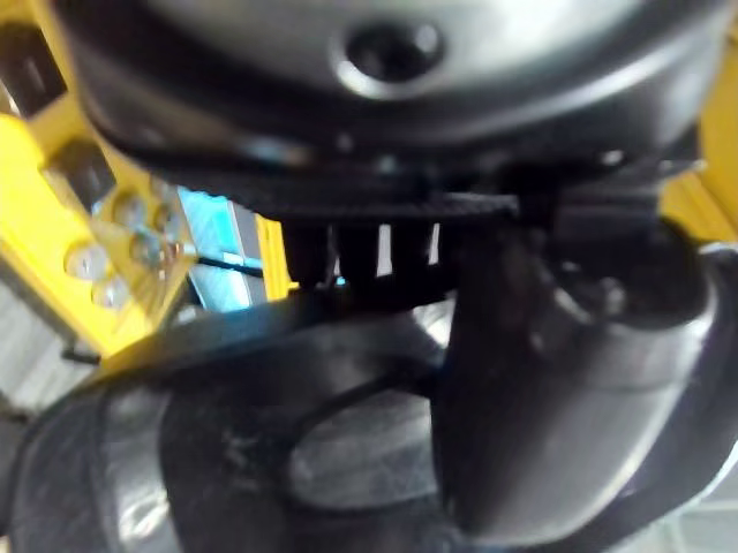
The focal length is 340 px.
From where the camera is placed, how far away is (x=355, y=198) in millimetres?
61

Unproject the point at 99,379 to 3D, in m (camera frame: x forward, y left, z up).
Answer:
(0.080, 0.066, -0.020)

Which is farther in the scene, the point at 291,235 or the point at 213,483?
the point at 291,235

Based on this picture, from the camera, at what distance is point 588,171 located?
51 millimetres

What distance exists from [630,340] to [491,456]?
32 mm

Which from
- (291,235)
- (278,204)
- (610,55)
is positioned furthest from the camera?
(291,235)

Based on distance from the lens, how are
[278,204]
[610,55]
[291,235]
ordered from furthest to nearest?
[291,235] > [278,204] > [610,55]

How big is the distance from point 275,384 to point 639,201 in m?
0.08

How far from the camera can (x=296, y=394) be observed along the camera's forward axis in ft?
0.27

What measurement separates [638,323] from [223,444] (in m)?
0.09

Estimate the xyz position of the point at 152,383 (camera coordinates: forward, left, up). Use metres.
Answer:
(0.079, 0.053, -0.020)

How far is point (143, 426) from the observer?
7.7 centimetres

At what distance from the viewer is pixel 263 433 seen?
84mm

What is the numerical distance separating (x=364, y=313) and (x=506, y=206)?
0.04m

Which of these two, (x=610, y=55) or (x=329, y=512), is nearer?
(x=610, y=55)

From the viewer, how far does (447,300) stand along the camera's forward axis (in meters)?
0.09

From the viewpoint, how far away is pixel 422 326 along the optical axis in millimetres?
85

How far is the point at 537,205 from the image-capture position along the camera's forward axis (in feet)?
0.18

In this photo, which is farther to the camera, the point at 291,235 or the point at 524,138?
the point at 291,235

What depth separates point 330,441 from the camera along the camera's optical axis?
0.09m

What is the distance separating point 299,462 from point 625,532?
10.3cm

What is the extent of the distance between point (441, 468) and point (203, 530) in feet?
0.18

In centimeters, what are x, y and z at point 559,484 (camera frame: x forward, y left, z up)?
(6.4, -3.3, -3.6)
